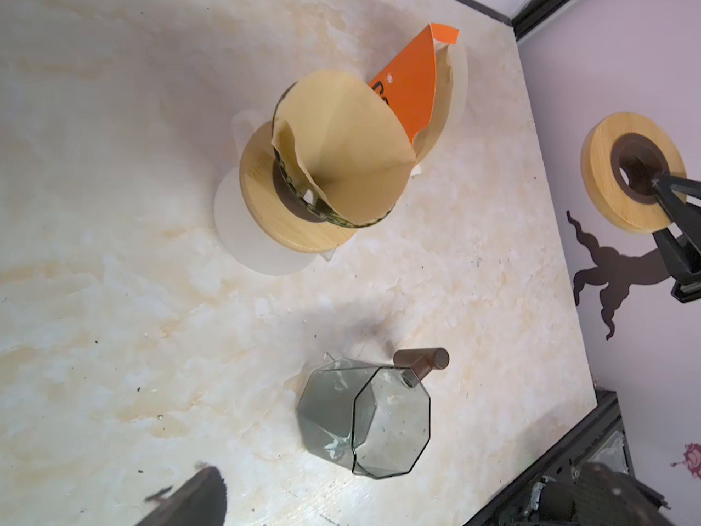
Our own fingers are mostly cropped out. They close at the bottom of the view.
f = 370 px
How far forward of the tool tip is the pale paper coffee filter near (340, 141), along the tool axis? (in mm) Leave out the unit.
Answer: 229
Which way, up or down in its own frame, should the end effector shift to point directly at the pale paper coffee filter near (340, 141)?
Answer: up
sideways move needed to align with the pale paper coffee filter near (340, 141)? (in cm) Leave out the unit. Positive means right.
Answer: -4
